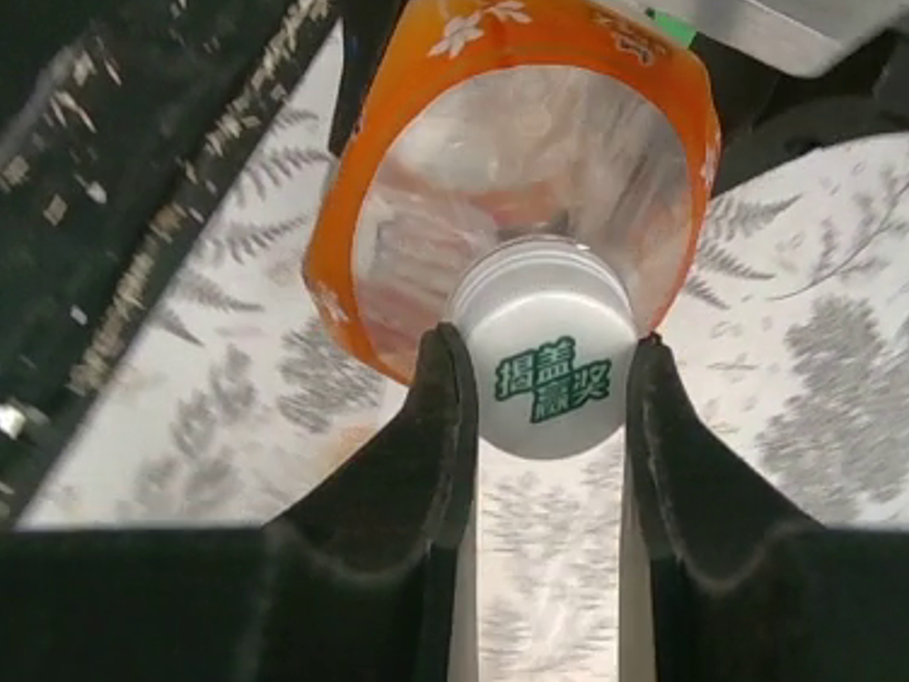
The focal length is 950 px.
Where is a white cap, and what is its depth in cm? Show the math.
Position in the image: (540, 315)
Edges: (519, 240), (579, 454)
Span in the image = √((579 − 519)² + (454 − 240)²) = 222 px
Actual span ≈ 3.5 cm
Depth = focal length × actual span / span in the image = 950 × 3.5 / 222 = 15.0 cm
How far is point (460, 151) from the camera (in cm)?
17.9
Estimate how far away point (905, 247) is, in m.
0.46
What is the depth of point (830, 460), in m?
0.43
